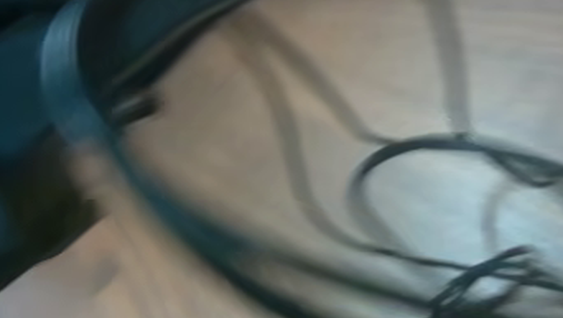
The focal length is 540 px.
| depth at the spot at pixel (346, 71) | 491 millimeters |
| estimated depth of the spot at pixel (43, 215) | 127 millimeters |
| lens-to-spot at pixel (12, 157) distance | 114 millimeters |
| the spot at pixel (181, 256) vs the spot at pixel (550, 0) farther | The spot at pixel (181, 256) |
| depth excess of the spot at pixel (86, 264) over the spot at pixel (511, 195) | 321 millimeters |
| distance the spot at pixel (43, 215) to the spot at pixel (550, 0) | 369 millimeters |
